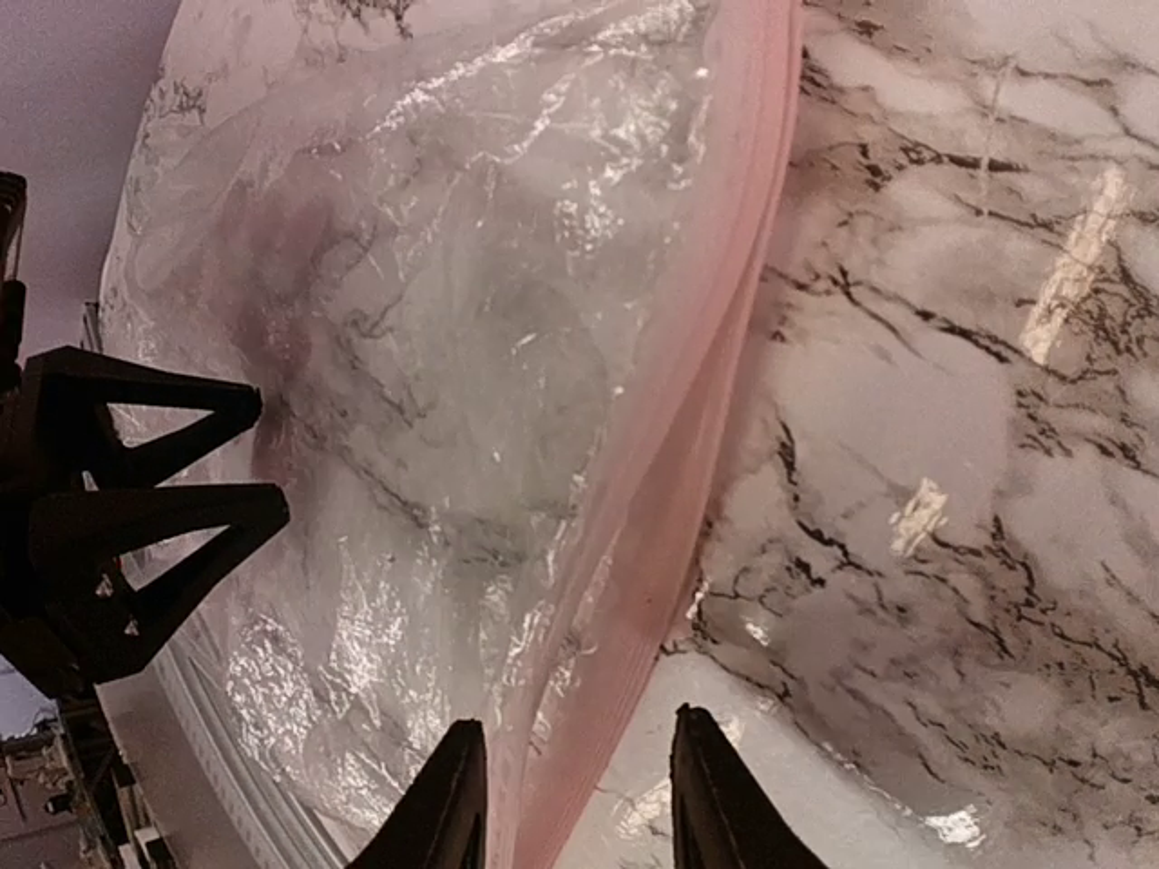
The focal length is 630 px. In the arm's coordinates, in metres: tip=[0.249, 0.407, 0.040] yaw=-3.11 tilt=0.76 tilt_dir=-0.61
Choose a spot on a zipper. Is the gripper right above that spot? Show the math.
Zipper: at (670, 544)
Going straight down, the gripper lands at: (663, 682)
Error right in the picture ≈ 0.002 m
Error up in the picture ≈ 0.030 m
Picture right, in the arm's axes = (cos(yaw), sin(yaw)) = (cos(-3.11), sin(-3.11)) = (-1.000, -0.032)
Picture up, in the arm's axes = (-sin(yaw), cos(yaw)) = (0.032, -1.000)
Move = error right * picture right + error up * picture up = 0.002 * (-1.000, -0.032) + 0.030 * (0.032, -1.000) = (-0.001, -0.030) m
Goal = tip + move = (0.249, 0.407) + (-0.001, -0.030) = (0.248, 0.377) m
Distance to move = sqrt((-0.001)^2 + (-0.030)^2) = 0.030 m
Lined up (within 0.02 m)? 0.030 >= 0.02, so no
